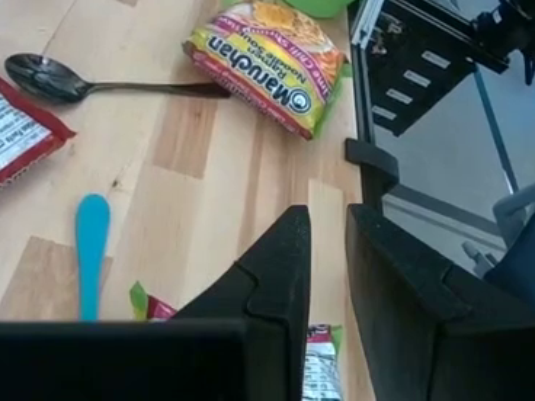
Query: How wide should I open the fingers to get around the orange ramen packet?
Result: ~11.7 centimetres
